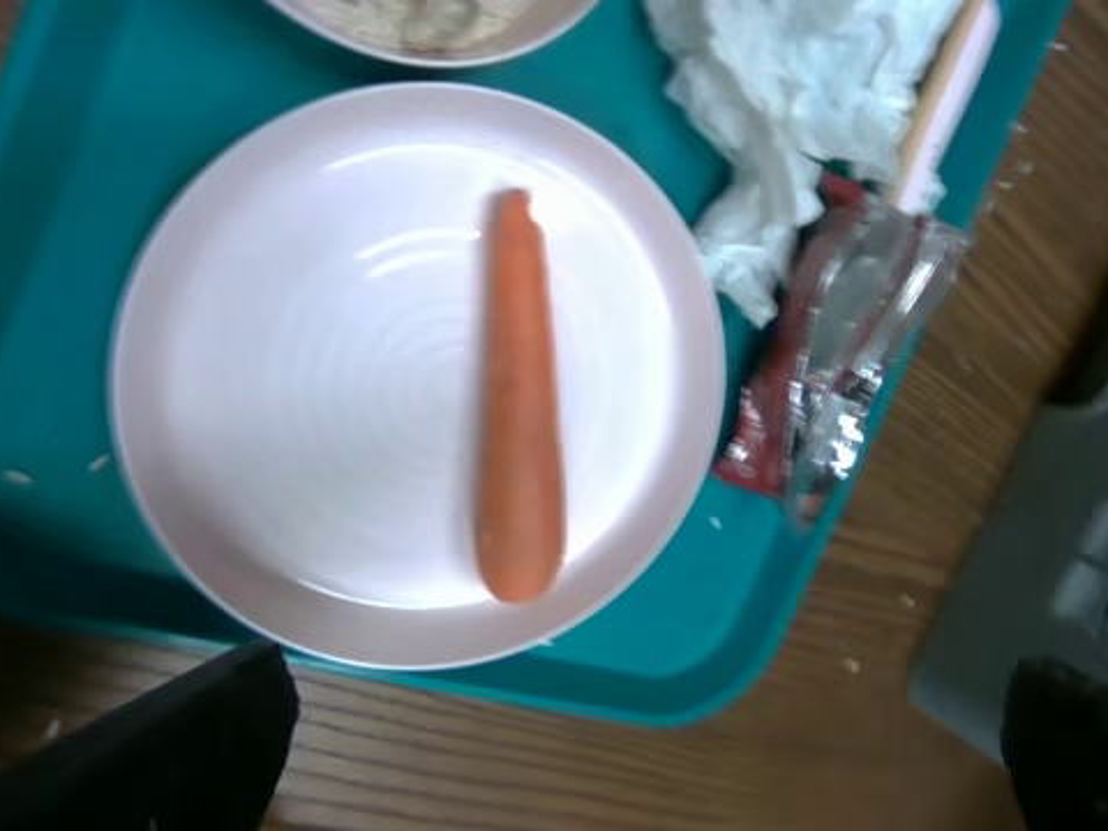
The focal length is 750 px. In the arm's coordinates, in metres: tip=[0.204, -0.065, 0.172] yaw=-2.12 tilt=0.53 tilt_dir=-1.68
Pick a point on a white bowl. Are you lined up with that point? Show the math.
White bowl: pixel (522, 38)
Going straight down, the gripper lands at: (398, 405)
Offset right in the picture ≈ 0.038 m
Offset up in the picture ≈ 0.111 m
Picture right, in the arm's axes = (cos(yaw), sin(yaw)) = (cos(-2.12), sin(-2.12)) = (-0.522, -0.853)
Picture up, in the arm's axes = (-sin(yaw), cos(yaw)) = (0.853, -0.522)
Move = offset right · picture right + offset up · picture up = 0.038 · (-0.522, -0.853) + 0.111 · (0.853, -0.522) = (0.075, -0.090) m
Goal = tip + move = (0.204, -0.065) + (0.075, -0.090) = (0.279, -0.155) m
Distance to move = √(0.075² + (-0.090)²) = 0.117 m
Lined up (within 0.02 m)? 0.117 ≥ 0.02, so no
